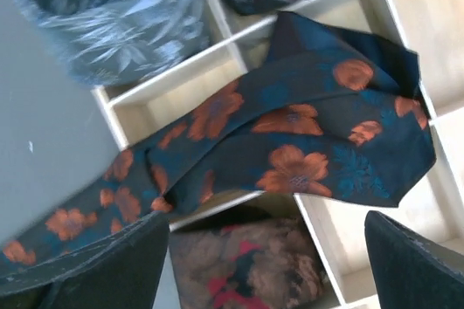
Q: In gripper-forward terms, how far away is the fabric @ x=119, y=20 from the tips, in inches?
A: 4.5 inches.
Q: Relative to where the hand is now, is the fabric @ x=119, y=20 left or right?
A: Left.
